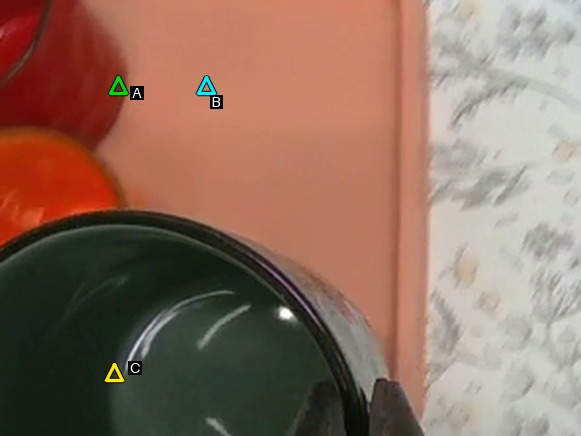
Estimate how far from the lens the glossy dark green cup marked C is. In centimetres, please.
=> ~18.8 cm
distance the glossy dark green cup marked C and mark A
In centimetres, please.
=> ~22.8 cm
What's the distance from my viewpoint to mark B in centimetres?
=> ~39.0 cm
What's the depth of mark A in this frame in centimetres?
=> ~38.8 cm
